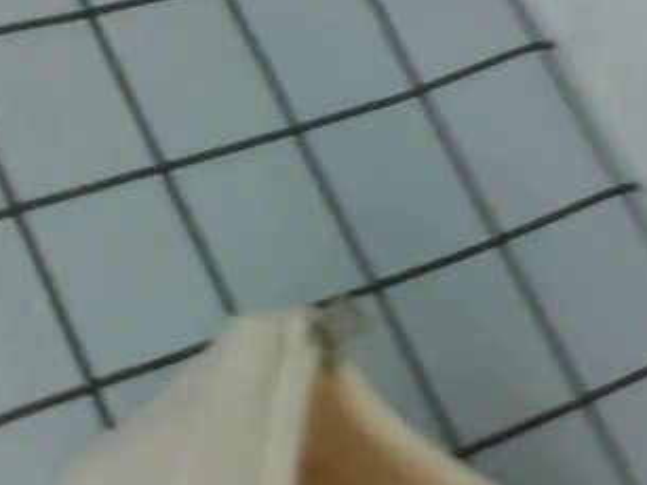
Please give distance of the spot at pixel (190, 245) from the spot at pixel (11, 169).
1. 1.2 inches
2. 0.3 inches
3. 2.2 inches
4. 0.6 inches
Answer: 3
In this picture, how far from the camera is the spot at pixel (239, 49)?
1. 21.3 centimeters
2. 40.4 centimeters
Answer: 2
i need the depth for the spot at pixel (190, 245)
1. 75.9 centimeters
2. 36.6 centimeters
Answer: 2
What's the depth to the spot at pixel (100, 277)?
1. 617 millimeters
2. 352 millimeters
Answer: 2
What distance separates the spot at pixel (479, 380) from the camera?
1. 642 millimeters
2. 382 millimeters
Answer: 2
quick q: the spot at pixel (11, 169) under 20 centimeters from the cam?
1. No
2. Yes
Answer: 1
